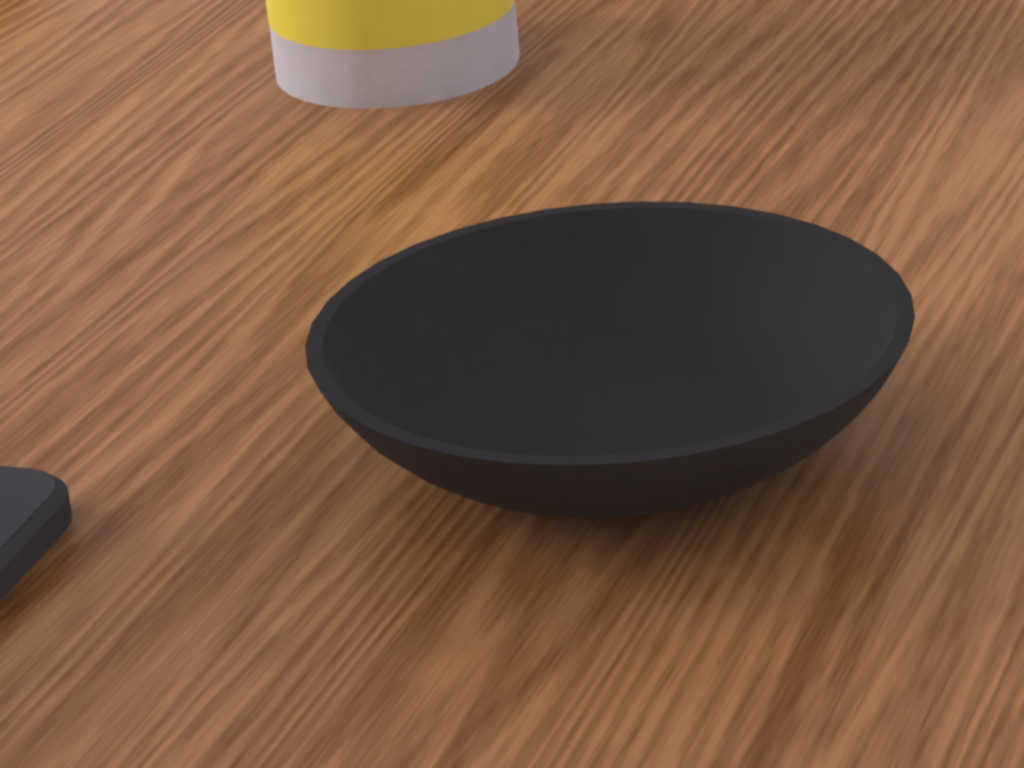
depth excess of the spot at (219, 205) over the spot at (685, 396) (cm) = 11.2
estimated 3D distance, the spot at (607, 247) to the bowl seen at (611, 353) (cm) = 2.3
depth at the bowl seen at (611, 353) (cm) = 51.6
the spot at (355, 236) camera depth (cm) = 58.8
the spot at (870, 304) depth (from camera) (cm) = 48.9
